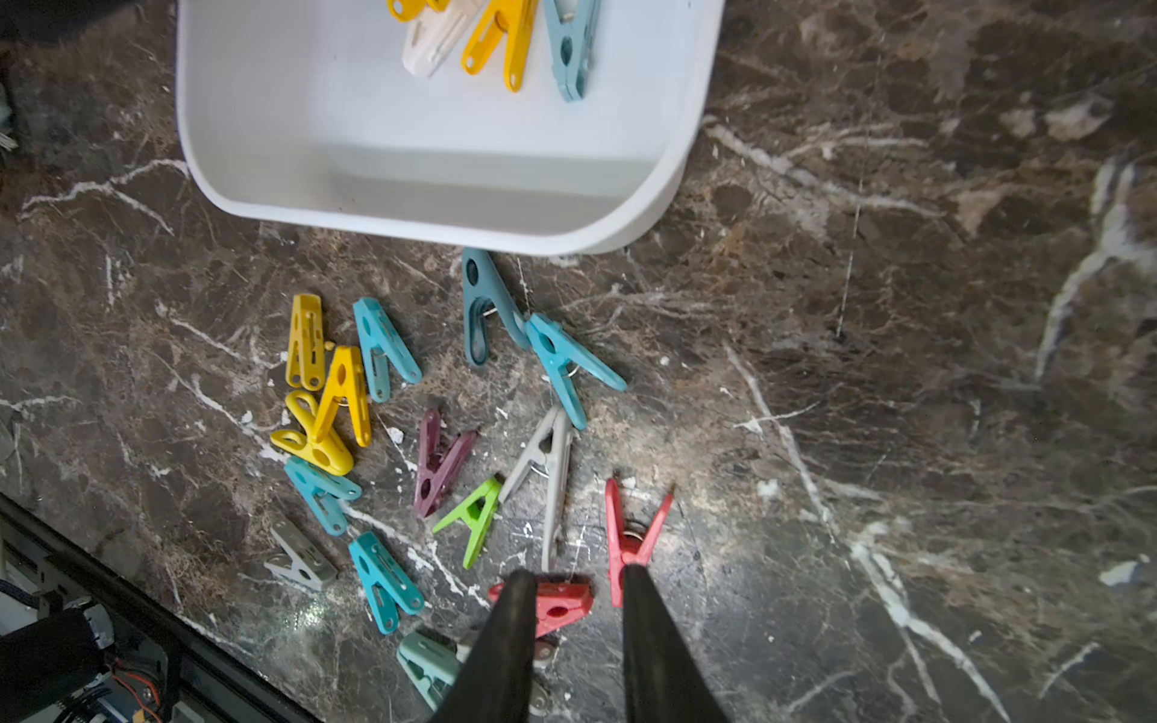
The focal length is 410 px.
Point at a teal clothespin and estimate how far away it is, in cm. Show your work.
Pixel: (387, 583)
Opposite edges: (351, 544), (397, 607)
Size in pixels = sqrt((397 - 351)^2 + (607 - 544)^2) = 78 px
True size ≈ 4.8 cm
Depth = focal length * true size / size in pixels = 410 * 4.8 / 78 = 25.2 cm
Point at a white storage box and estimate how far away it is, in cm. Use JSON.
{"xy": [319, 139], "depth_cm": 24.2}
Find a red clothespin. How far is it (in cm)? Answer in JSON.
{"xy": [633, 550], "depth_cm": 18.9}
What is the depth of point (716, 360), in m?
0.181
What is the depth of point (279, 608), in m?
0.290
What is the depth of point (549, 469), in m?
0.196
